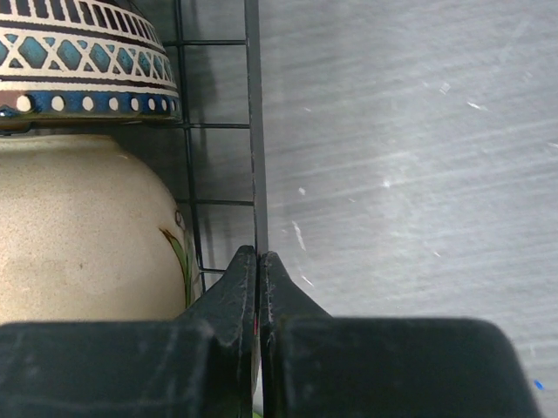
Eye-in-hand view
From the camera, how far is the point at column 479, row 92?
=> Around 18.8 cm.
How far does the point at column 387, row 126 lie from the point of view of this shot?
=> It's 19.3 cm away.
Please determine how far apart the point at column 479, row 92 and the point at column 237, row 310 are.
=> Around 16.9 cm, point to point.
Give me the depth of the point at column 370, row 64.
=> 18.7 cm.
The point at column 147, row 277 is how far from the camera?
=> Roughly 11.2 cm from the viewpoint.
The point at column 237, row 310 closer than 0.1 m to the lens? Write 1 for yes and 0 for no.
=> 1
